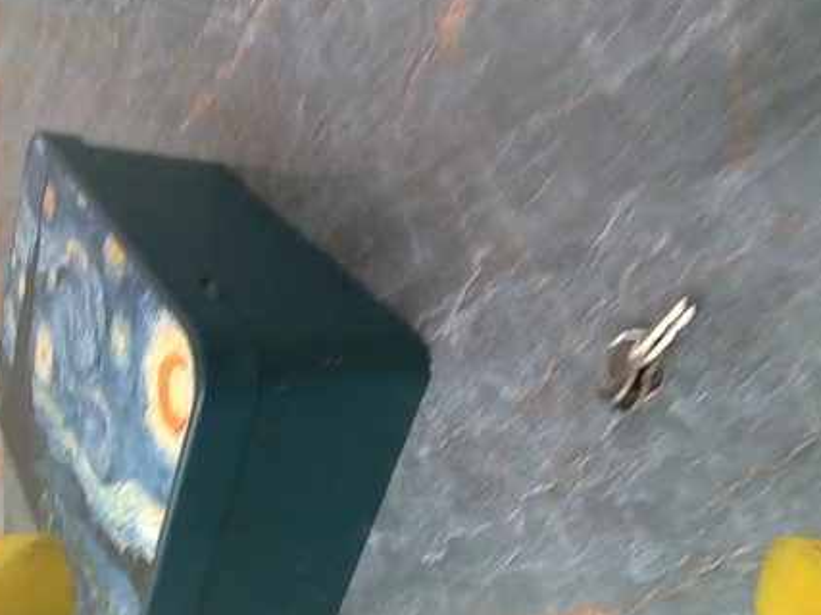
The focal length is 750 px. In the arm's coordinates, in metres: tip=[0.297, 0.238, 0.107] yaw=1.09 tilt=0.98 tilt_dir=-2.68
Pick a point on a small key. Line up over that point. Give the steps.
Small key: at (631, 371)
Going straight down, the gripper lands at: (762, 477)
Gap right in the picture: about -0.030 m
Gap up in the picture: about 0.021 m
Picture right, in the arm's axes = (cos(yaw), sin(yaw)) = (cos(1.09), sin(1.09)) = (0.462, 0.887)
Picture up, in the arm's axes = (-sin(yaw), cos(yaw)) = (-0.887, 0.462)
Move = gap right * picture right + gap up * picture up = -0.030 * (0.462, 0.887) + 0.021 * (-0.887, 0.462) = (-0.032, -0.017) m
Goal = tip + move = (0.297, 0.238) + (-0.032, -0.017) = (0.265, 0.221) m
Length of the move = sqrt((-0.032)^2 + (-0.017)^2) = 0.036 m
Lined up already (within 0.02 m)? 0.036 >= 0.02, so no
